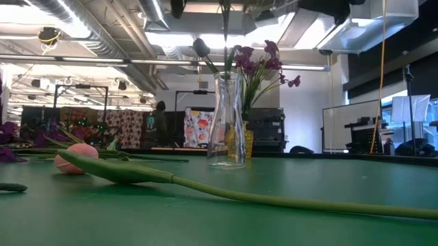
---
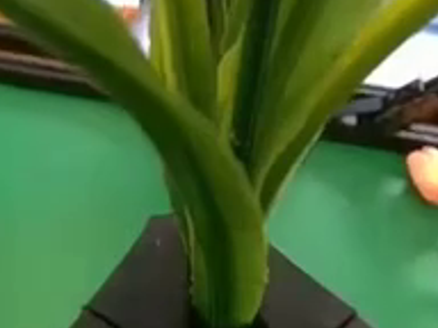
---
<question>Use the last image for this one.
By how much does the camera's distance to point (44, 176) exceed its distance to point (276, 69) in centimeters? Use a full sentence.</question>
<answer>The additional distance from the camera to point (44, 176), beyond point (276, 69), is 45.6 centimeters.</answer>
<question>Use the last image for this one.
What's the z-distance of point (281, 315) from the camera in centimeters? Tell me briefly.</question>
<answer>The depth of point (281, 315) is 7.6 centimeters.</answer>
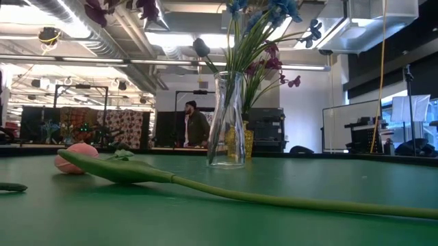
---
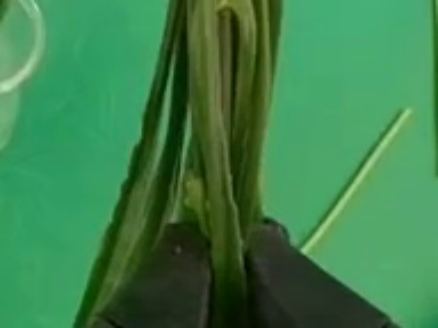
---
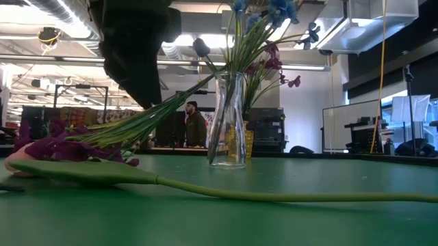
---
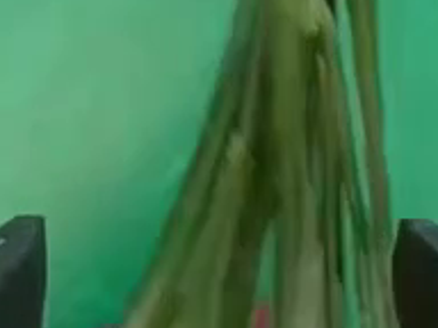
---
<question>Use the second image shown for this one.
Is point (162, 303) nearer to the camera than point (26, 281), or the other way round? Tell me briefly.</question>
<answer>Depth-wise, of point (26, 281) and point (162, 303), the nearer is point (162, 303).</answer>
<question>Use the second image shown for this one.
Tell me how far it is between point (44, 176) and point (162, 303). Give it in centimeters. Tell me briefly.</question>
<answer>distance from point (44, 176) to point (162, 303) is roughly 47.7 centimeters</answer>
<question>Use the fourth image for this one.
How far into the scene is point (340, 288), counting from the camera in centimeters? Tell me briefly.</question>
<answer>Point (340, 288) sits 8.2 centimeters from the camera.</answer>
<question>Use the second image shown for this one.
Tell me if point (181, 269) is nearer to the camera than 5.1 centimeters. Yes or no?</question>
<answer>no</answer>
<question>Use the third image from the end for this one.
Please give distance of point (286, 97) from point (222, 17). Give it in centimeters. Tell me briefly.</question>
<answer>Point (286, 97) and point (222, 17) are 36.8 centimeters apart.</answer>
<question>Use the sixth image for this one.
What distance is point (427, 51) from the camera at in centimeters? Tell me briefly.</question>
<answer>The depth at point (427, 51) is 20.5 centimeters.</answer>
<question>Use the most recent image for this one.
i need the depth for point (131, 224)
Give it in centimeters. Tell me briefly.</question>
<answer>Looking through the camera, point (131, 224) is about 19.5 centimeters away.</answer>
